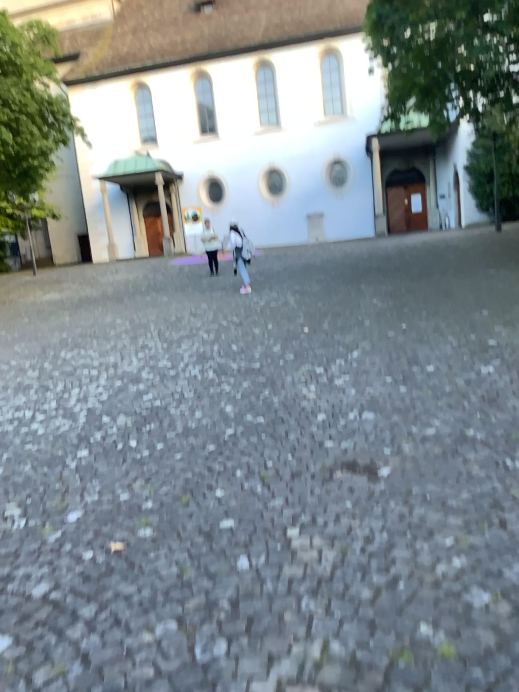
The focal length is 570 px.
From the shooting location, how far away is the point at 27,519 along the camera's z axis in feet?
10.7

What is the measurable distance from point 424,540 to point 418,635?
661 mm

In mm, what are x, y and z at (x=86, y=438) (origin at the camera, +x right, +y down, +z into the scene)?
(-1410, 817, 4684)

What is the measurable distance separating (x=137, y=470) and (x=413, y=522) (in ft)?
6.25

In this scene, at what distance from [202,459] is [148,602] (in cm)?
163

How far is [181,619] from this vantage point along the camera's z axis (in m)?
2.16

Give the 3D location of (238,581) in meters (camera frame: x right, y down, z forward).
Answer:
(-0.09, 1.01, 2.38)

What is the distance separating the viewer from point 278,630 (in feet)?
6.68

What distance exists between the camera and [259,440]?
4.14 metres

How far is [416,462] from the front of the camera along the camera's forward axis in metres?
3.45

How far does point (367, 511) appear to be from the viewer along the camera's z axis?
9.52 ft

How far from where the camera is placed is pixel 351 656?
1854 millimetres

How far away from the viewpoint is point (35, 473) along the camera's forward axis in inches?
159

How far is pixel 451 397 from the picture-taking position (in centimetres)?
451

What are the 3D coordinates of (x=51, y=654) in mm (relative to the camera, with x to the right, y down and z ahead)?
(-740, 1129, 2041)

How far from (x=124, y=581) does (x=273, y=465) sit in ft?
4.58
